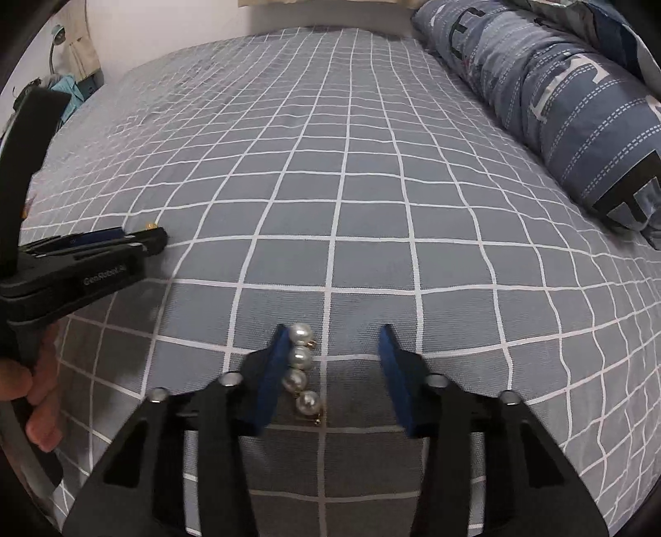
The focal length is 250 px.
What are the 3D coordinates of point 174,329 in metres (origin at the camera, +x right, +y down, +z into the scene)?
(-0.092, 0.034, 0.119)

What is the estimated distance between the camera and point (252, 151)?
0.736ft

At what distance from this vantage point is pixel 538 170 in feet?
0.826

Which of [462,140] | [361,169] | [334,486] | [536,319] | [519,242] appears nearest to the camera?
[334,486]

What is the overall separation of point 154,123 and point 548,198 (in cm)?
59.3

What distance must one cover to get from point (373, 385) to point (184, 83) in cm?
74.7

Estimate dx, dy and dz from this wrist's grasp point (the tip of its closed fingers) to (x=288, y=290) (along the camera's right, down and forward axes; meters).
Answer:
(-0.027, -0.025, 0.006)

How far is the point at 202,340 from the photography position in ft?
0.385

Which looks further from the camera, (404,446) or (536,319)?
(536,319)

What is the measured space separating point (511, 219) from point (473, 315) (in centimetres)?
10.2

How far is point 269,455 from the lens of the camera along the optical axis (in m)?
0.090

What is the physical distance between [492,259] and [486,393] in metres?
0.086

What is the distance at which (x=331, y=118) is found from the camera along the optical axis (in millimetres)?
275

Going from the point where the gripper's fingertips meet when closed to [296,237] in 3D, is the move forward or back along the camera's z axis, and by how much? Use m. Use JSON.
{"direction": "forward", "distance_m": 0.028}

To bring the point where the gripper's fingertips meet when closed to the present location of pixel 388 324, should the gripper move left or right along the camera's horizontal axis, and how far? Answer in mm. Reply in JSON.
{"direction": "right", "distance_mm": 24}

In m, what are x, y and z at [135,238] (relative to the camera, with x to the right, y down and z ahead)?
(-0.129, -0.020, 0.125)

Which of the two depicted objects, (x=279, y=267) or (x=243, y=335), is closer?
(x=243, y=335)

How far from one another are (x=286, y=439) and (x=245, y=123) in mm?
332

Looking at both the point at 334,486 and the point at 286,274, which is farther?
the point at 286,274

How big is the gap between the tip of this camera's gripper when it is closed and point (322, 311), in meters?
0.017

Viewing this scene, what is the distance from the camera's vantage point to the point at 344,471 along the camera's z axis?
87mm

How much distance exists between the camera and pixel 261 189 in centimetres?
18.5

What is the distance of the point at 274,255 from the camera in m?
0.149

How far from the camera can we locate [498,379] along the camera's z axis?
0.104m

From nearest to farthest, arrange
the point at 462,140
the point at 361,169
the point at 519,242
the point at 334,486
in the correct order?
the point at 334,486, the point at 519,242, the point at 361,169, the point at 462,140

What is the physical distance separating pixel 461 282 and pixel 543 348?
69 millimetres

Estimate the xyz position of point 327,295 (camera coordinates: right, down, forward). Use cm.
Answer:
(-0.5, 1.4, 13.4)
